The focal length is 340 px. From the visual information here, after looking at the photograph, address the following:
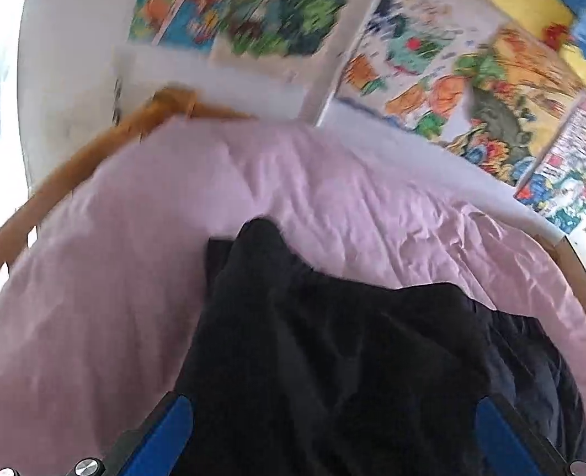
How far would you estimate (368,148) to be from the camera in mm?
804

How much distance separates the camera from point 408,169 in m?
0.82

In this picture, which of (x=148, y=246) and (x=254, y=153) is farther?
(x=254, y=153)

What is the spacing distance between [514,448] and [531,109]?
86.2 centimetres

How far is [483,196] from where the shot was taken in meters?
0.81

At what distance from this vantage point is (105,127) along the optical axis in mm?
857

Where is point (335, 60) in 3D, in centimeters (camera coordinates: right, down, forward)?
(8.3, -40.2, 68.9)

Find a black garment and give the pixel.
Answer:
(341, 384)

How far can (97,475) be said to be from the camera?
60mm

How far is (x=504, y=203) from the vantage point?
0.81m

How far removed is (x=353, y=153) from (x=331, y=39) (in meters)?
0.29

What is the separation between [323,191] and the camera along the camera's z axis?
632mm

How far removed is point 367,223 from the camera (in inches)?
24.36

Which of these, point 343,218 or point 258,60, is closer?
point 343,218

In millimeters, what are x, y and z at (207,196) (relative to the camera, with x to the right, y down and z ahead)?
(-131, -66, 511)

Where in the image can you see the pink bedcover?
(109, 312)

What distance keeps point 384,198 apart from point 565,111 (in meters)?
0.55

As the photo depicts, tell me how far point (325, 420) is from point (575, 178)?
945mm

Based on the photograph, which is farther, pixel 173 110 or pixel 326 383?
pixel 173 110
